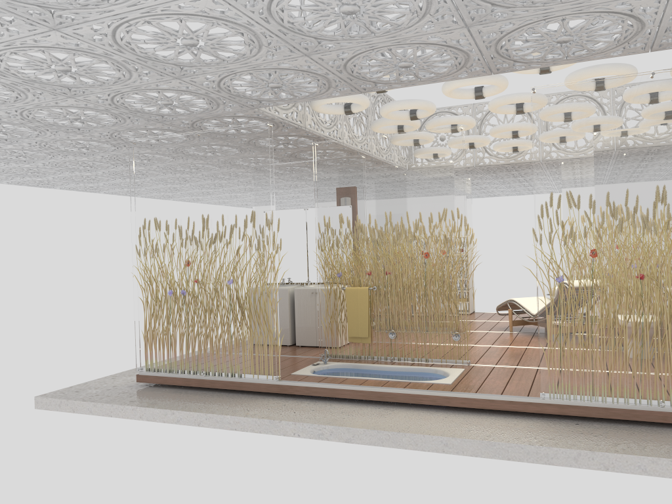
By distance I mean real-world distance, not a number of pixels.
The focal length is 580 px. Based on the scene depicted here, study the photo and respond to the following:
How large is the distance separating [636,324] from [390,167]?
3.10 m

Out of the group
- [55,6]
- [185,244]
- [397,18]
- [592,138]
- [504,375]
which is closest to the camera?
[55,6]

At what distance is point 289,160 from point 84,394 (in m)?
4.89

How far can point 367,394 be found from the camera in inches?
216

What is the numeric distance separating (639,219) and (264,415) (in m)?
3.55

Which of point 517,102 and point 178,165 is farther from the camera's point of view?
point 517,102

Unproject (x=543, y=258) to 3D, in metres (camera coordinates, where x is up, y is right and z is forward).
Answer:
(-0.06, 1.72, 4.83)

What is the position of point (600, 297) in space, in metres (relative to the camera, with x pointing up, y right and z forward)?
(-0.37, 2.12, 4.67)

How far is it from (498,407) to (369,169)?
120 inches

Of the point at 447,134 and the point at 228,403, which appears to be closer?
the point at 228,403

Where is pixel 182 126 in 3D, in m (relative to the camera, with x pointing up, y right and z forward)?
(1.46, -1.79, 6.78)

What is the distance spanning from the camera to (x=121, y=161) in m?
9.14

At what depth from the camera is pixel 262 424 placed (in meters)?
5.13

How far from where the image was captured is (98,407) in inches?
232

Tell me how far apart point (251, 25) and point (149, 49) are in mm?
887

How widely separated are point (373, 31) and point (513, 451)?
125 inches

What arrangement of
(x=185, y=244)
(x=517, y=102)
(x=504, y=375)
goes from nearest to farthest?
(x=504, y=375) → (x=185, y=244) → (x=517, y=102)

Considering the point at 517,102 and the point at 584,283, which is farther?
the point at 517,102

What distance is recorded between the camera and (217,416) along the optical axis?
17.5 ft

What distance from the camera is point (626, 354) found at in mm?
4599

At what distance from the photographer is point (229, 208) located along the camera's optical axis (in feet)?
19.8

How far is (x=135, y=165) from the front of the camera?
650 centimetres

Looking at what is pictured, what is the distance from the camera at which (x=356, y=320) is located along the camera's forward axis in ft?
22.1
